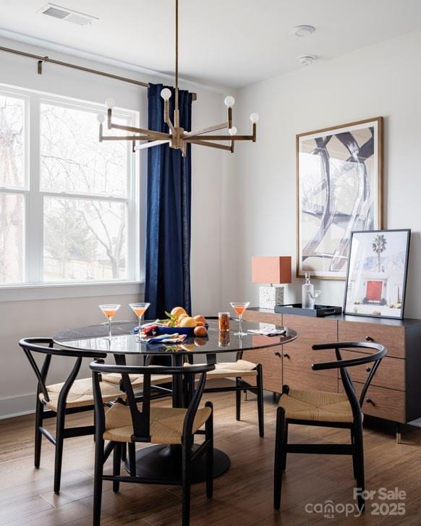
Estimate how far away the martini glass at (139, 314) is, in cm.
299.2
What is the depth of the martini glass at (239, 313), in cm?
303.3
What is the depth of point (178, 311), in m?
3.135
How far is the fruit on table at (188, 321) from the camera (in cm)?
300.2
